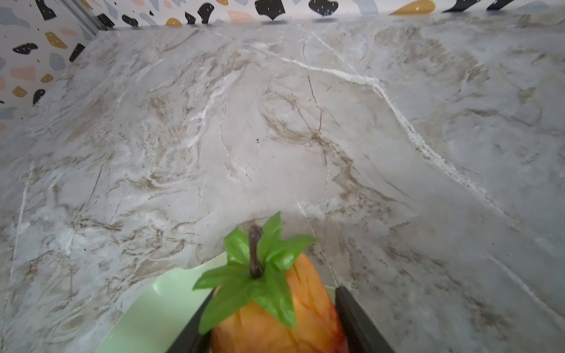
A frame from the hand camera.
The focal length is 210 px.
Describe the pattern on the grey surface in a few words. Marble-like, with white and brown veins.
In the actual world, the point at 277,330 is how far from the spot at 397,120? around 23.3 centimeters
From the camera, how far is the spot at 34,9? around 47.9 centimeters
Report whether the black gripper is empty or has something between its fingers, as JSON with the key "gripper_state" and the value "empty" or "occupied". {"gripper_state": "occupied"}
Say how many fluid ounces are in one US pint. 16 fluid ounces
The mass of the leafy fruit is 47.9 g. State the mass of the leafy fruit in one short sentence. The leafy fruit has a mass of 47.9 g.
Could you figure out which of the spot at 135,7 and the spot at 425,111 is farther away? the spot at 135,7
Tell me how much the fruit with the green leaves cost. Can't tell from the photo.
Which of the point at 277,330 and the spot at 397,120 is at the greater distance from the camera? the spot at 397,120
